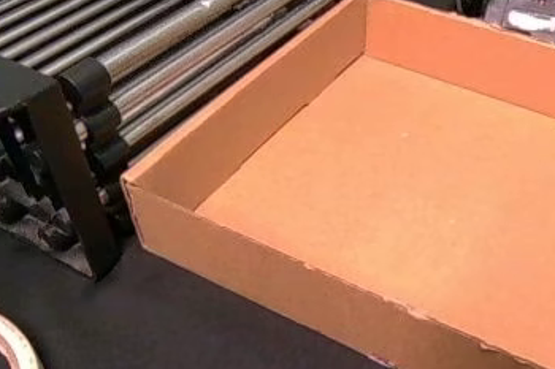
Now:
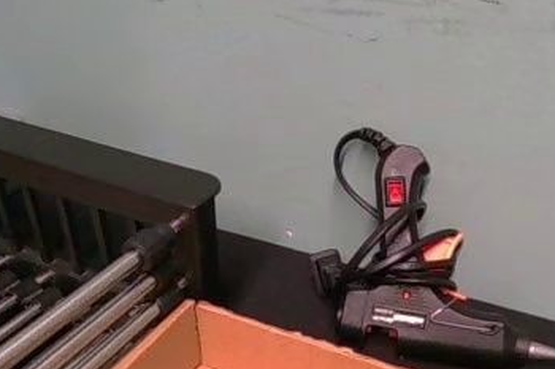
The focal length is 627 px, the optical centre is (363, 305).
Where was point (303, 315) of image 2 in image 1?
hidden
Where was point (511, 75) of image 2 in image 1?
out of view
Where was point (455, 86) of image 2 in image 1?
out of view
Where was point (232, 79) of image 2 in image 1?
out of view
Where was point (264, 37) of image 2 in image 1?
out of view
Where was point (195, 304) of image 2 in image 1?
out of view
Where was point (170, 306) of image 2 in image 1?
out of view
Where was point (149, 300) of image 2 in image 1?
out of view
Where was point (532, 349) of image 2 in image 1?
out of view
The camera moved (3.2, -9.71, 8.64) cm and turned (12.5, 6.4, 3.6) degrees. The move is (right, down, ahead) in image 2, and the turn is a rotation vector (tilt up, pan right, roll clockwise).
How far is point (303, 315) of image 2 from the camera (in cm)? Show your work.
In image 1: hidden, so can't triangulate
Depth ~ 36.1 cm
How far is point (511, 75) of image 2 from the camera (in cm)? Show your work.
In image 1: out of view, so can't triangulate
Depth ~ 29.7 cm
